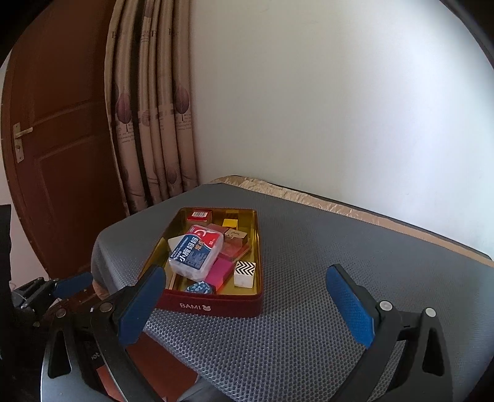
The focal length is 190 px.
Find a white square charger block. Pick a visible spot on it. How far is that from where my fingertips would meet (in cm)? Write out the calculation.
Where the fingertips would meet: pixel (247, 262), depth: about 12.9 cm
White square charger block: pixel (244, 271), depth: about 28.1 cm
Ahead = object depth - fingertip depth = 28.1 - 12.9 = 15.2 cm
Right of the fingertips: about -0.3 cm
Down from the fingertips: about 5.8 cm
Total distance = sqrt(ahead^2 + right^2 + down^2) = sqrt(15.2^2 + (-0.3)^2 + 5.8^2) = 16.3 cm
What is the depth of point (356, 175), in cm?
51.9
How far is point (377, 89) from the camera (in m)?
0.366
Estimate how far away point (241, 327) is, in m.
0.225
